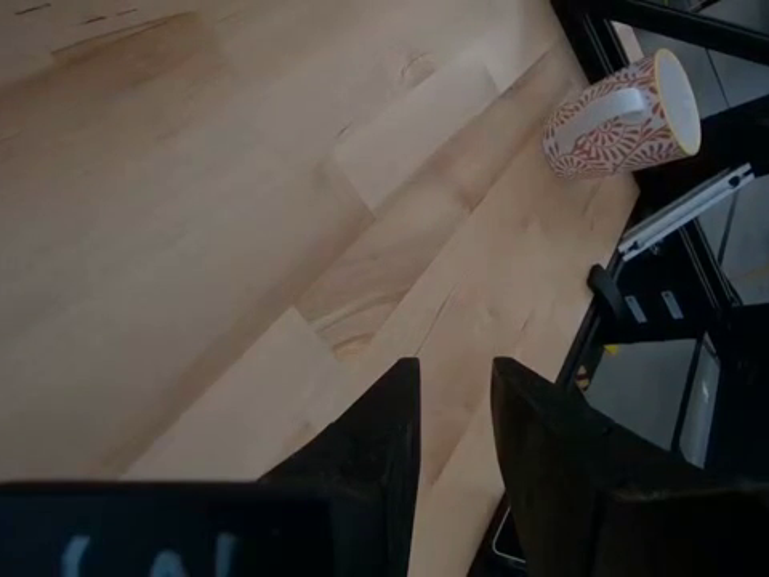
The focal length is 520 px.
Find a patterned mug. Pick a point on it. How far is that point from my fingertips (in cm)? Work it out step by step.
Where the fingertips would meet: pixel (462, 384), depth ≈ 11.0 cm
Patterned mug: pixel (625, 127), depth ≈ 39.5 cm
Ahead = object depth - fingertip depth = 39.5 - 11.0 = 28.5 cm
Right of the fingertips ≈ 15.2 cm
Down from the fingertips ≈ -14.6 cm
Total distance = √(ahead² + right² + down²) = √(28.5² + 15.2² + (-14.6)²) = 35.4 cm
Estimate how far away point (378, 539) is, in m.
0.055
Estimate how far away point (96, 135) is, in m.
0.213
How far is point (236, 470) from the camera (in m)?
0.232
